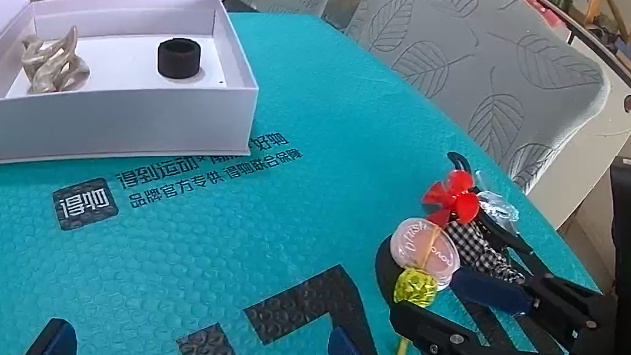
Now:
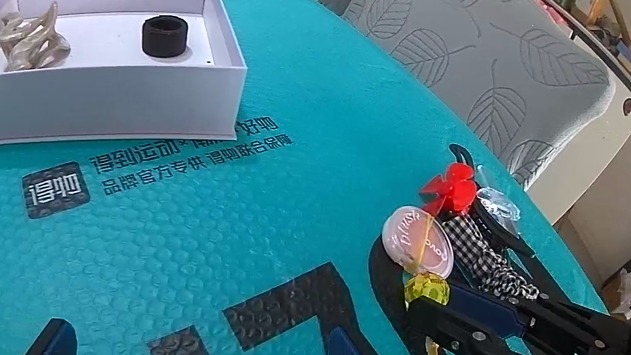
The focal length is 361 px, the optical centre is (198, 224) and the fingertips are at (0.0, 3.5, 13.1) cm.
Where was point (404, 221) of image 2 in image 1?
[411, 231]
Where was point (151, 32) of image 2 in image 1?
[166, 55]
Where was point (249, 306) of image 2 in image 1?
[267, 305]
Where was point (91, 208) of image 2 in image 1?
[119, 220]
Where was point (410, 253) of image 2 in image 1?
[415, 258]
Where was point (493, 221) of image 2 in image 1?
[492, 222]
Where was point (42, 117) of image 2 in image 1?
[69, 136]
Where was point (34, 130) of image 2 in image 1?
[62, 149]
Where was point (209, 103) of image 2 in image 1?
[224, 122]
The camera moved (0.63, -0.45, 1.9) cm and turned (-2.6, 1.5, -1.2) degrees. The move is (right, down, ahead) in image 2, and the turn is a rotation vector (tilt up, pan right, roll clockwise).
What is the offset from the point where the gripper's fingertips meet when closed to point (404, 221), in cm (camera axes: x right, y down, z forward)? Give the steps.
Same point in image 1: (411, 231)
Lens distortion: too large to triangulate
Estimated depth ≈ 20.1 cm
Right of the camera ≈ 13.0 cm
Down from the camera ≈ -0.2 cm
From the fingertips = (right, down, depth) - fingertips = (13.0, -0.2, 20.1) - (0.0, 3.5, 13.1) = (13.0, -3.7, 7.0) cm
Between the fingers? no
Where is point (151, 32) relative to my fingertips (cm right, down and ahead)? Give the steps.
Same point in image 1: (166, 55)
Lens distortion: too large to triangulate
Estimated depth ≈ 27.8 cm
Right of the camera ≈ -4.1 cm
Down from the camera ≈ -16.5 cm
From the fingertips = (right, down, depth) - fingertips = (-4.1, -16.5, 27.8) - (0.0, 3.5, 13.1) = (-4.1, -20.0, 14.7) cm
Between the fingers? no
